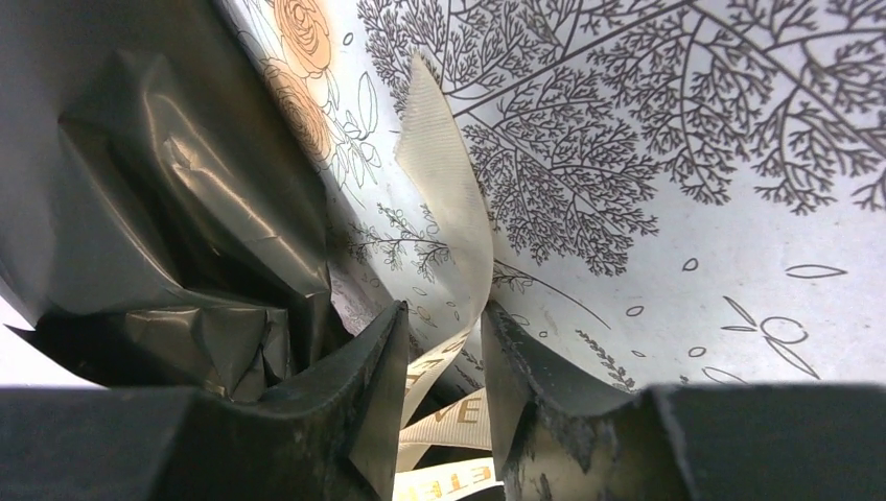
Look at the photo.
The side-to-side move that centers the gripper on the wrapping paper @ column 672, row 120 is 3.8 cm right.
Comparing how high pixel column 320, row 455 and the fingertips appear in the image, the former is lower.
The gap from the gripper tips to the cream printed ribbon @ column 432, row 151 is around 5.3 cm.
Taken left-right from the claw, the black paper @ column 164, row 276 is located 8.9 cm left.
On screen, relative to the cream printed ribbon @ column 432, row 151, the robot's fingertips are lower.
